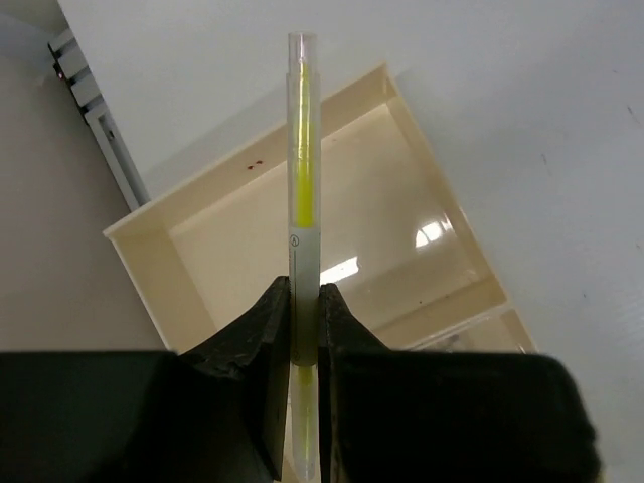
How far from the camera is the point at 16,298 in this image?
25.7 centimetres

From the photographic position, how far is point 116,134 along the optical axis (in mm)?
367

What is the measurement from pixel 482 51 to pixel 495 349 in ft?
0.739

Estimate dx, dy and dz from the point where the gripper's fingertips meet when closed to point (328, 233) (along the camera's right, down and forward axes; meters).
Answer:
(0.011, -0.026, 0.172)

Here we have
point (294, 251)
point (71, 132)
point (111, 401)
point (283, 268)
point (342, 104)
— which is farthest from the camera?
point (71, 132)

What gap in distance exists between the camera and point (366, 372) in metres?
0.034

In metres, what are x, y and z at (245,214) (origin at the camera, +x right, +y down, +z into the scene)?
(-0.065, -0.025, 0.332)

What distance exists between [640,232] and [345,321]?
289 mm

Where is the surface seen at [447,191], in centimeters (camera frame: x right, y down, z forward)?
(9.5, -4.1, 30.1)

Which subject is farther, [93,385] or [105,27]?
[105,27]

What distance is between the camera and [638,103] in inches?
10.81

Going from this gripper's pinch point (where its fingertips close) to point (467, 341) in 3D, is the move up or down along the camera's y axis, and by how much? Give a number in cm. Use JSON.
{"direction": "down", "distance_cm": 5.9}

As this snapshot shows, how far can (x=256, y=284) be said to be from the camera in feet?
1.101

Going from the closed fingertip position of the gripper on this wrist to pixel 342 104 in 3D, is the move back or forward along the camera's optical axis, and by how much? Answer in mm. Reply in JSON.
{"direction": "forward", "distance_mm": 115}

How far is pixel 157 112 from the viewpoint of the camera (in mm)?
341

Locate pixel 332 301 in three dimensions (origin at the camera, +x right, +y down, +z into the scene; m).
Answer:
(0.003, 0.017, 0.117)

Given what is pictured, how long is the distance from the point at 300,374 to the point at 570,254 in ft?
0.825

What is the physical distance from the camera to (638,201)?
0.280 metres

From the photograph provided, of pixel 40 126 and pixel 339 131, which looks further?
pixel 40 126

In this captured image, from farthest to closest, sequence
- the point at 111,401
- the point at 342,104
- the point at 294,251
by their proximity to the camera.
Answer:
1. the point at 342,104
2. the point at 294,251
3. the point at 111,401

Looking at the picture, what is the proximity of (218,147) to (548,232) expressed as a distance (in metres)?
0.270

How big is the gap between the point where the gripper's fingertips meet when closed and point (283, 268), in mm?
182

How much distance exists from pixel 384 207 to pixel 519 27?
16.2 centimetres

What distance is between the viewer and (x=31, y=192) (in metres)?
0.304

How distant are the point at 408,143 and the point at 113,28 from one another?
27.5 cm

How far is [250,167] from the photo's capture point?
11.73 inches

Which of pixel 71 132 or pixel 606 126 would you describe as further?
pixel 71 132
